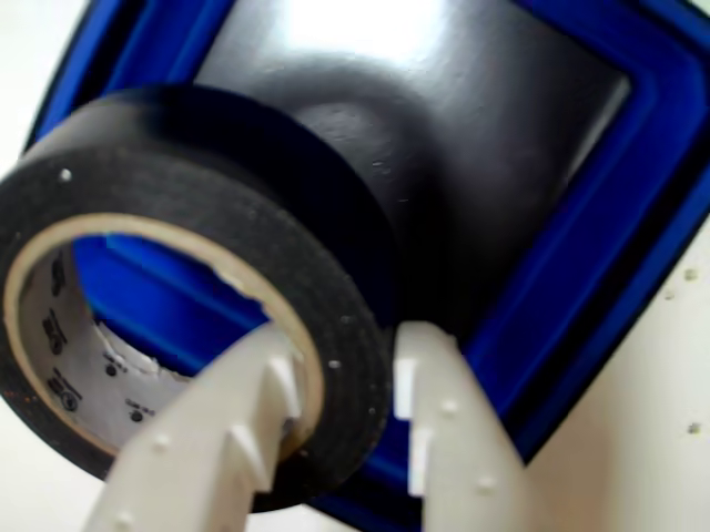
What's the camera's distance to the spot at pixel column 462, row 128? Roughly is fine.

About 15 cm.

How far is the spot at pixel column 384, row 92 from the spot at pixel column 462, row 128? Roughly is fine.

Roughly 5 cm.

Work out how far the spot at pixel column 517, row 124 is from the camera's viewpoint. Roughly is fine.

It's about 15 cm away.

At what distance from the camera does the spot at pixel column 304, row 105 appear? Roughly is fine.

Approximately 16 cm.

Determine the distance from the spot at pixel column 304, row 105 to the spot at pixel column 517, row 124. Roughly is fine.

Close to 12 cm.

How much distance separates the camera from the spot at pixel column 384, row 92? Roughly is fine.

Somewhere near 15 cm.

